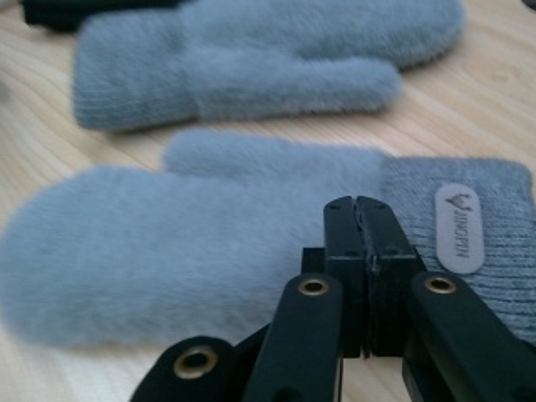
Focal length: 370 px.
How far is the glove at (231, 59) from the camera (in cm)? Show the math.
Physical span: about 21.2 cm
Edges: (74, 71), (453, 43)
Span in the image = sqrt((453 - 74)^2 + (71 - 43)^2) = 380 px
Distance = focal length * physical span / span in the image = 370 * 21.2 / 380 = 20.6 cm
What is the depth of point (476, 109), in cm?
20.4
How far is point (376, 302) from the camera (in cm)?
7.6
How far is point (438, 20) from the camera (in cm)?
21.1
